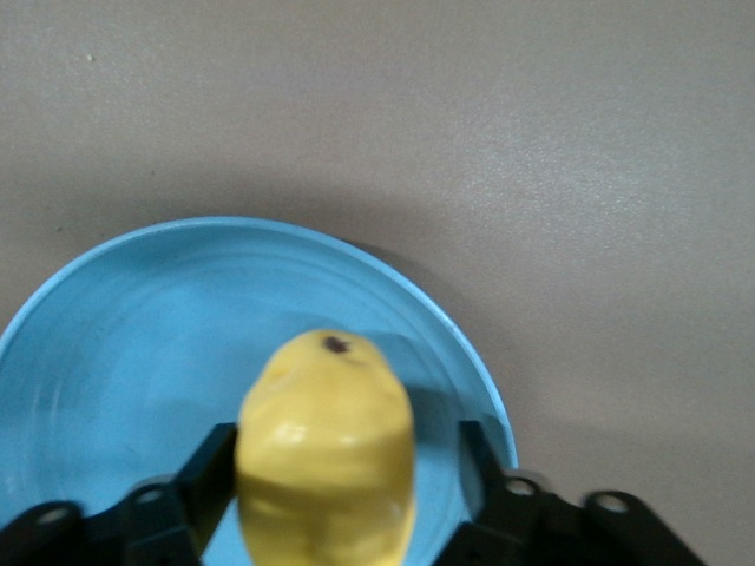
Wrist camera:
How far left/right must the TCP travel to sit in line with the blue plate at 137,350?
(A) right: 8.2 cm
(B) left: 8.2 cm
B
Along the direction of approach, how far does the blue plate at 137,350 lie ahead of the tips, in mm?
15 mm.
